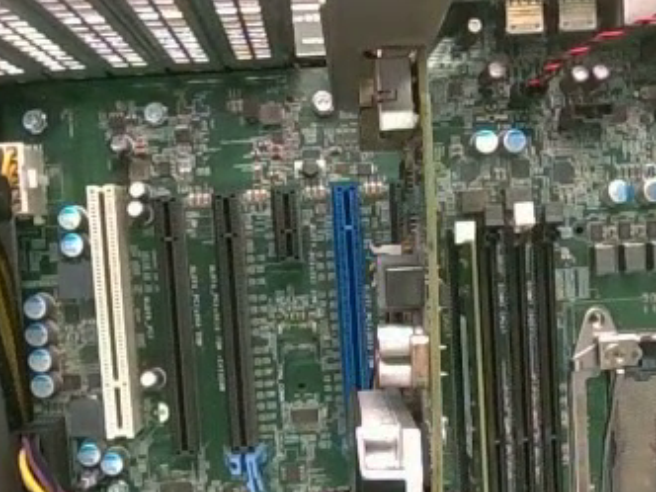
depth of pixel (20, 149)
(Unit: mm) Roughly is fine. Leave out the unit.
253
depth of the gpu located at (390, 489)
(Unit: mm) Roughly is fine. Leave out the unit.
129
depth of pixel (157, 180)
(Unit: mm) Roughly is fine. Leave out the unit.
276
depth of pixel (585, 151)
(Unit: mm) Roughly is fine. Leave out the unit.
277
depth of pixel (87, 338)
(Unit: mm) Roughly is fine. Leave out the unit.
276
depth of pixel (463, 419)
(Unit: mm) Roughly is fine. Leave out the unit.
274
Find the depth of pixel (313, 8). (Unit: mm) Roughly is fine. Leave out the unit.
213
